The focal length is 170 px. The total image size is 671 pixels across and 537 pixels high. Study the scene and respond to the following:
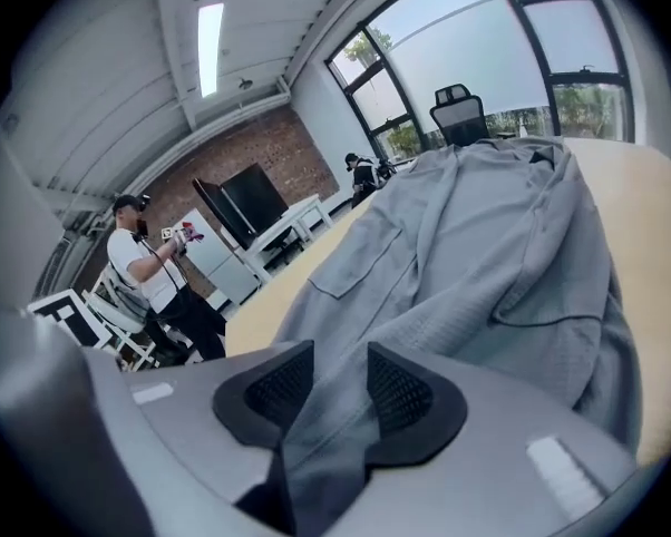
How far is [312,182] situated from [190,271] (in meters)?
2.814

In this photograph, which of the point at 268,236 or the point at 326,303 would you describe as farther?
the point at 268,236

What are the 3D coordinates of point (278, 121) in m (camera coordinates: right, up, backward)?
(-1.120, 2.744, -2.459)

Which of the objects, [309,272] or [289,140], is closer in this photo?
[309,272]

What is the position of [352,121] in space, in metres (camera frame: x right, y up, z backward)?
(0.251, 2.328, -2.127)

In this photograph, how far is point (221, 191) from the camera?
0.983 meters

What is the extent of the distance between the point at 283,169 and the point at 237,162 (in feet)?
2.729

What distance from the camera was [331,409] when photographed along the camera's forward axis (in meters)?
0.124

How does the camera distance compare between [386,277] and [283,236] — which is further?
[283,236]

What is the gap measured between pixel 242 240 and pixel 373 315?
863 mm

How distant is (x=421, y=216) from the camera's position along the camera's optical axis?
0.872 ft

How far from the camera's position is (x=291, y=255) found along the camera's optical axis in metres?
2.791

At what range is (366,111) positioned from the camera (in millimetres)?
1999

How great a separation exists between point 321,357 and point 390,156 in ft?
10.244

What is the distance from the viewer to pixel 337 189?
135.92 inches

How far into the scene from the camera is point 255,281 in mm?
2499

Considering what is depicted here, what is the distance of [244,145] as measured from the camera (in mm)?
2326

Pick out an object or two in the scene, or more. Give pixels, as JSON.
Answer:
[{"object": "office chair", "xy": [460, 101]}]
